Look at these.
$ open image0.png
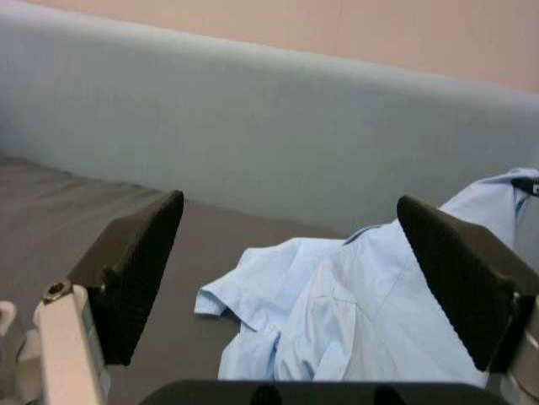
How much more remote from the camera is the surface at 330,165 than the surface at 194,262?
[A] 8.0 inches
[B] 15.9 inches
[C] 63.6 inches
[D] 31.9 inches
A
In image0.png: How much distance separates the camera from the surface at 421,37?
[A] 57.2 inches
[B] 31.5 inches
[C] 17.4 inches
B
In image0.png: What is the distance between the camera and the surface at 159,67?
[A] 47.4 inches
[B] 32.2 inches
B
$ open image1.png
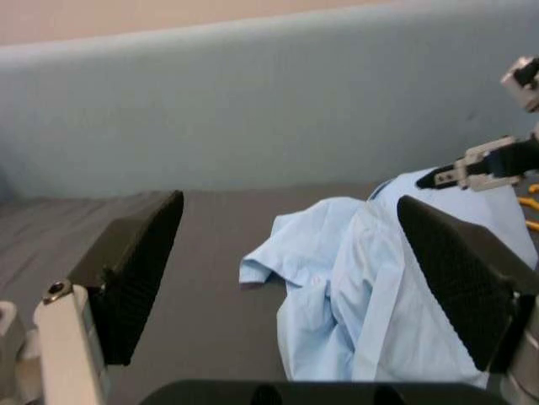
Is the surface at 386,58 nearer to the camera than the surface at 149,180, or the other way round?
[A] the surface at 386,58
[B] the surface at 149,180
A
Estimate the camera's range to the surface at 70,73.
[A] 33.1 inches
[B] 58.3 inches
A
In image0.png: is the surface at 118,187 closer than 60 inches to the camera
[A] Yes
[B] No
A
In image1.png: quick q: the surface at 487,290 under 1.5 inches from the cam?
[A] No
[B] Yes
A
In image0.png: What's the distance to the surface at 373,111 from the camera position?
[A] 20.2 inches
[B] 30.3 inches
B
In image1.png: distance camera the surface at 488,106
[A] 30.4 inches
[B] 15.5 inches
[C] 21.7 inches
A
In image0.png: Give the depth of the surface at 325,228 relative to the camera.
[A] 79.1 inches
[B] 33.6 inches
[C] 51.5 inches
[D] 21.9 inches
B
